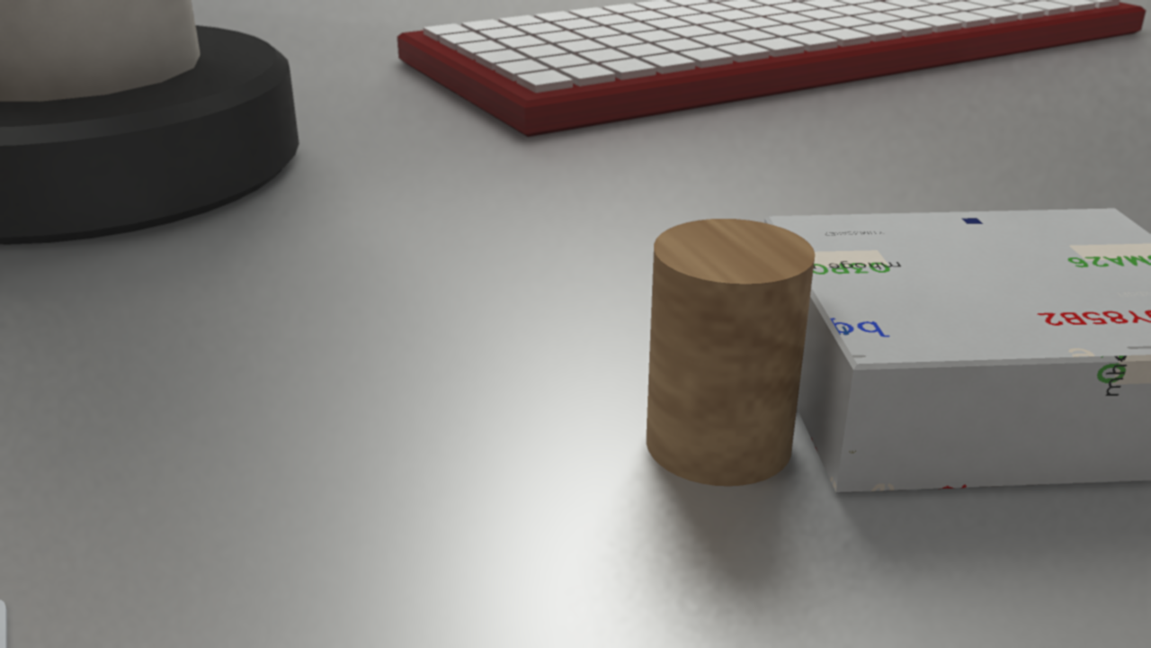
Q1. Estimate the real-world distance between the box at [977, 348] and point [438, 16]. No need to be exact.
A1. 45 centimeters.

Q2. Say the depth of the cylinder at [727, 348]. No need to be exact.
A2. 19 centimeters.

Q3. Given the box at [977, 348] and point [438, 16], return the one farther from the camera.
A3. Point [438, 16].

